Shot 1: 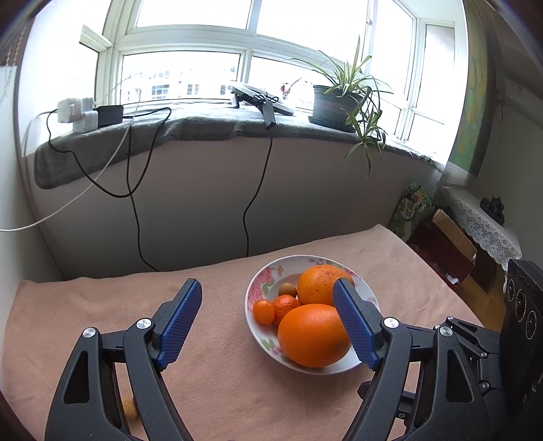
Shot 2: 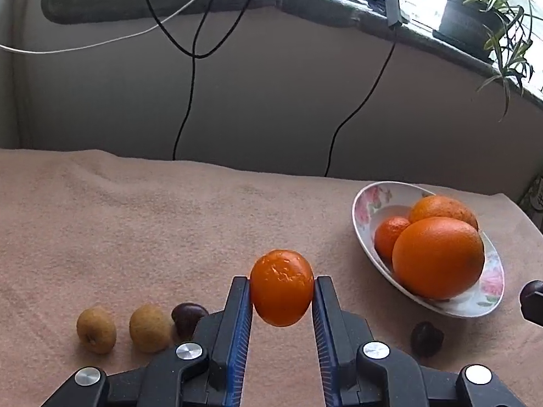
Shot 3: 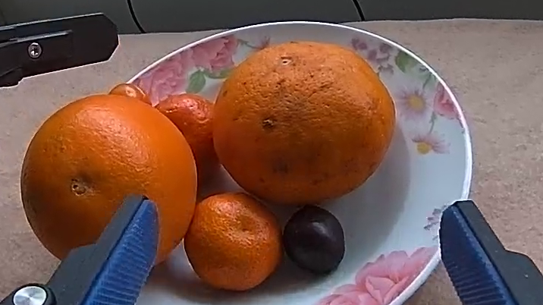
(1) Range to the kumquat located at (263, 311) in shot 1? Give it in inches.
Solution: 8.4
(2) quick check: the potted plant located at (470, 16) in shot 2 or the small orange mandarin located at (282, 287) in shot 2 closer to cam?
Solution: small orange mandarin
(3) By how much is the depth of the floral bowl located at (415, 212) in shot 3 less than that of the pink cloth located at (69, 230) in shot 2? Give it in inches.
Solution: 2.5
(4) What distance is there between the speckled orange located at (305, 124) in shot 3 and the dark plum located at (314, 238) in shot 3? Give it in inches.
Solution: 1.7
